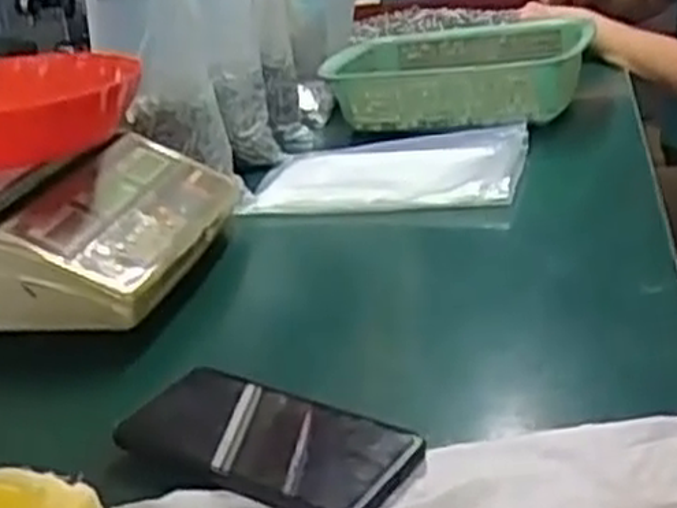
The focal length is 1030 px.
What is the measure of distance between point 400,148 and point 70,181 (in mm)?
381

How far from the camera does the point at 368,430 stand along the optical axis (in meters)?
0.543

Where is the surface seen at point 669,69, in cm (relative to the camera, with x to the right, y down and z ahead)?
(41.5, -23.1, 127.4)

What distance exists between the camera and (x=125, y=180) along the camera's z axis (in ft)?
2.743

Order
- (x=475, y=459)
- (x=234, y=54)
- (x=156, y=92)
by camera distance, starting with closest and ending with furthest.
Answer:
(x=475, y=459) → (x=156, y=92) → (x=234, y=54)

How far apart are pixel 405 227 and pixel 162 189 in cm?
21.3

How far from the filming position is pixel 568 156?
3.406ft

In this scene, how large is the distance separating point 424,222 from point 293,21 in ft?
1.579

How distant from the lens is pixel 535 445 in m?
0.530

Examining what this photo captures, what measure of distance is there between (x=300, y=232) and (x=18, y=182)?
0.911ft

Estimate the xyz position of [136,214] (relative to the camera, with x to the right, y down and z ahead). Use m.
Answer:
(-0.154, -0.030, 0.788)

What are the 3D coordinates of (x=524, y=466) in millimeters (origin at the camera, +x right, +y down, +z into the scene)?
(94, 107, 513)

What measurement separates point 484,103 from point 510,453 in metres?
0.605

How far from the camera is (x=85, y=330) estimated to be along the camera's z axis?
2.305ft

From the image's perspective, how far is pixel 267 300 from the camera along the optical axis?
0.898 metres

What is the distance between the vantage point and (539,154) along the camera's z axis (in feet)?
3.400

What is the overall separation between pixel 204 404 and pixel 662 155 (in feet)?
3.474

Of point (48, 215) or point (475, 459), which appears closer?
point (475, 459)

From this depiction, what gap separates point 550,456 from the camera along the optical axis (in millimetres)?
519

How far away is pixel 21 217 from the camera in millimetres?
718

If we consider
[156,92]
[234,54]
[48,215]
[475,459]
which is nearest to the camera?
[475,459]

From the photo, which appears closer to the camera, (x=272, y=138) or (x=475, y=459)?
(x=475, y=459)
